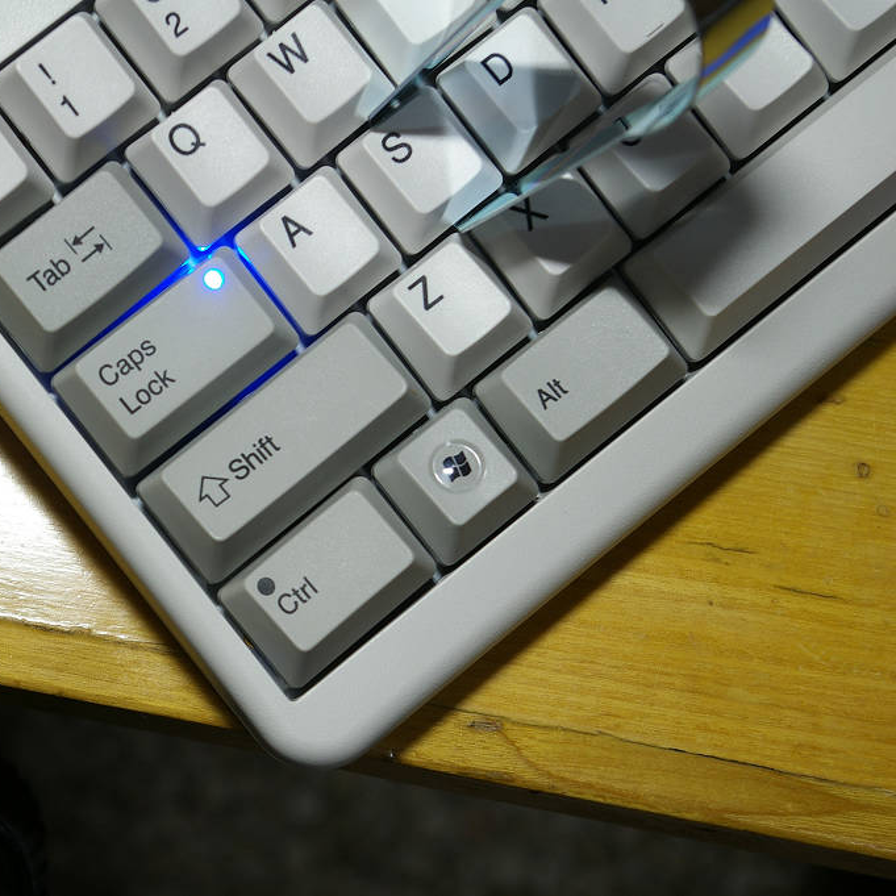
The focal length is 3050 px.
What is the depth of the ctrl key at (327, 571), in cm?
43.1
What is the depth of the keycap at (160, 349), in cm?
43.0
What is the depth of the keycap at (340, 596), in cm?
43.1
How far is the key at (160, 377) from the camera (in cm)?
43.0
